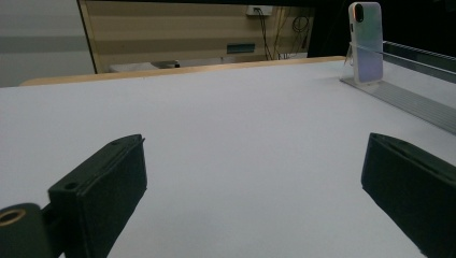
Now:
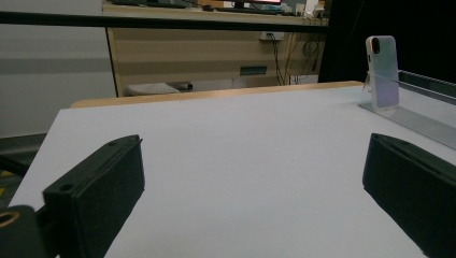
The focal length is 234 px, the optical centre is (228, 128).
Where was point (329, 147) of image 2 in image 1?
[301, 126]
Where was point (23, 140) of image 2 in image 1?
out of view
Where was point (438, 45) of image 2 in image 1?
[430, 18]
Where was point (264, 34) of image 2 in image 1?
[251, 9]
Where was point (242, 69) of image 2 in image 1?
[229, 47]
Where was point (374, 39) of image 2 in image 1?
[358, 5]
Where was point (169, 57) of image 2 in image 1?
[150, 34]
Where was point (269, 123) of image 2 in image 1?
[239, 100]
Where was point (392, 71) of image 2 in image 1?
[376, 42]
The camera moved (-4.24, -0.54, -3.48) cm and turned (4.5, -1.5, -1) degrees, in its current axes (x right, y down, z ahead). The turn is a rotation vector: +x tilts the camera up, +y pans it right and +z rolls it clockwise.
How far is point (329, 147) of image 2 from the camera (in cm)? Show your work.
Match in image 1: (301, 126)
Lens distortion: small
Corrected for the turn = (301, 126) rotated by (-4.5, 1.5, 1) degrees = (308, 146)
Disparity in x = 308 - 329 = -21 px
Pixels from centre = 308 - 228 = 80 px
Depth = (focal length * move right - pixels from centre * move ahead) / disparity = (234 * (-4.24) - 80 * (-3.48)) / (-21) = (-992.16 - (-278.4)) / (-21) = -713.76 / (-21) = 34.0 cm
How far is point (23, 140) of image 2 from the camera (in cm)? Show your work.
Match in image 1: out of view, so can't triangulate
Depth by eye ~ 130.2 cm
